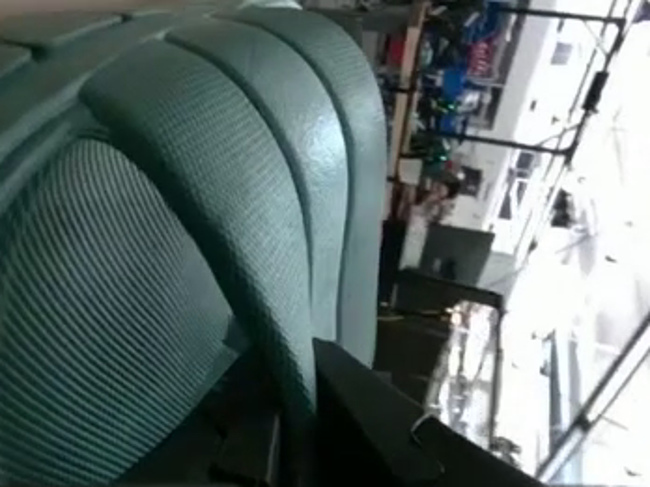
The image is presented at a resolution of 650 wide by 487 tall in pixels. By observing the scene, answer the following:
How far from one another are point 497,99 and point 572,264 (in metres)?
1.336

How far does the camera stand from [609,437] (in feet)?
13.533

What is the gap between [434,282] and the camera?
441.9 cm

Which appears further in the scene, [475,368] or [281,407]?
[475,368]

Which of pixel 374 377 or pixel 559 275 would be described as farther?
pixel 559 275

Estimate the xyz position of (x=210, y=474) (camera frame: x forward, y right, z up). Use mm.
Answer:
(59, -12, -23)

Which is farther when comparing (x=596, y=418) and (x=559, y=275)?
(x=559, y=275)

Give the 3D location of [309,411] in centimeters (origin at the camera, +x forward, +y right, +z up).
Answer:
(8.6, -0.2, -2.4)

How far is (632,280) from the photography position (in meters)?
4.058

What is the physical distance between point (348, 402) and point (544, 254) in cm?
517.3

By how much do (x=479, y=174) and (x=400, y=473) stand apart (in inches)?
196.68

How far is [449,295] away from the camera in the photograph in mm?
4465

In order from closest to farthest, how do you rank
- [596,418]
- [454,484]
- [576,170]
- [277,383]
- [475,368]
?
[454,484] → [277,383] → [596,418] → [576,170] → [475,368]

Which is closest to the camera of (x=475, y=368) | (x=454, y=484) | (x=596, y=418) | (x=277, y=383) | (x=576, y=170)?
(x=454, y=484)

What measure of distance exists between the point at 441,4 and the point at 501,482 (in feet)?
12.404

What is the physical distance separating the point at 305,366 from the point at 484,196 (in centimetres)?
501.6

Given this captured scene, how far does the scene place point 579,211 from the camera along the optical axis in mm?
4728

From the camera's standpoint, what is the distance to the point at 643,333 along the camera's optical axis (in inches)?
146.85

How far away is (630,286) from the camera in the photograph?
407.0cm

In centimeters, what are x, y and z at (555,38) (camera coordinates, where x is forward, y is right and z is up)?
(460.6, 162.9, 146.9)

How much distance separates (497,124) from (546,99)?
0.367 meters

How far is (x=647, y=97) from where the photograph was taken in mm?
4453

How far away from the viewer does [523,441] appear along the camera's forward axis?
4.738 metres
